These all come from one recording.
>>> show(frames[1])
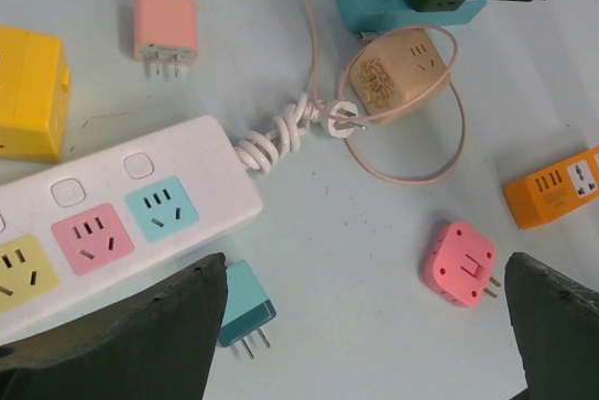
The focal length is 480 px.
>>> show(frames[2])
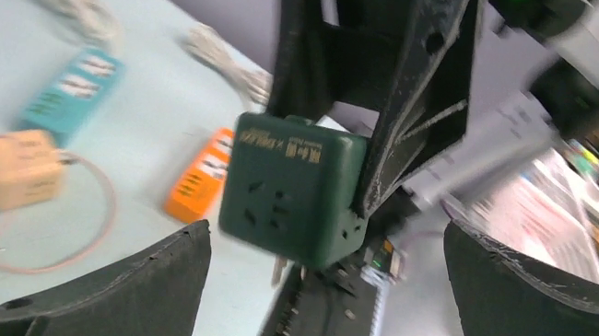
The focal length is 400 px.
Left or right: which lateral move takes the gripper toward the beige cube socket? left
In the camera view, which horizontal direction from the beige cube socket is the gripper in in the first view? left
